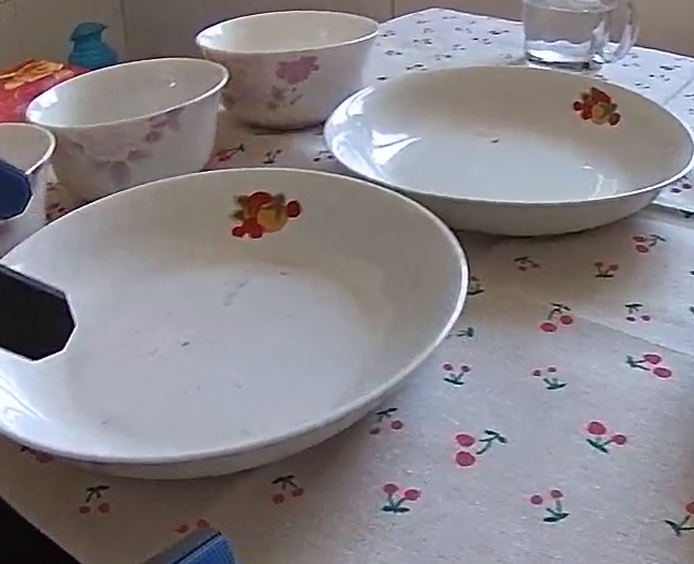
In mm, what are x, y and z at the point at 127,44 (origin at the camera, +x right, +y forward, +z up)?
(-611, 2058, 643)

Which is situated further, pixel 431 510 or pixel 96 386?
pixel 96 386

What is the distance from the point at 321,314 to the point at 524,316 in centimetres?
7.7

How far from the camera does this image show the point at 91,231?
1.073 feet

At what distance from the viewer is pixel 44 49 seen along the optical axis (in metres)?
1.849

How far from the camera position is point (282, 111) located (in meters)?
0.456

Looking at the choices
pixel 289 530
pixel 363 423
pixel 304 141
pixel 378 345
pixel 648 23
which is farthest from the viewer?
pixel 648 23

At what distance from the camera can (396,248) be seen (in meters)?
0.307

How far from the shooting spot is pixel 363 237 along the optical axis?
0.321 meters

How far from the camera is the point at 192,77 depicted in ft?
1.436

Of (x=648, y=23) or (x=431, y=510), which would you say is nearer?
(x=431, y=510)

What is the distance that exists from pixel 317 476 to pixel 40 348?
92 mm

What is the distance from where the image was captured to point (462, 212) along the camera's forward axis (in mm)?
326

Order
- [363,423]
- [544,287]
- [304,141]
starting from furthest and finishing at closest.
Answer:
[304,141], [544,287], [363,423]

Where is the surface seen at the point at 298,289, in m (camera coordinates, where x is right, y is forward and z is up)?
(-0.019, 0.315, -0.003)

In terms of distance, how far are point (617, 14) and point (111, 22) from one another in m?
1.751

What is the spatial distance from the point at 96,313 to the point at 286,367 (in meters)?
0.089

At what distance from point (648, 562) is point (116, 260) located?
237 mm

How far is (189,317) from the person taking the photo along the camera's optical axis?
0.993 feet

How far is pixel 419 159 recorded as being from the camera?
42.2cm

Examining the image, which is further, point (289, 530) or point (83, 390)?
point (83, 390)

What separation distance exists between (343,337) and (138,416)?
7.8 centimetres

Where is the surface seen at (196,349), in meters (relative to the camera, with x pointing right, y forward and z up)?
(-0.055, 0.285, -0.023)
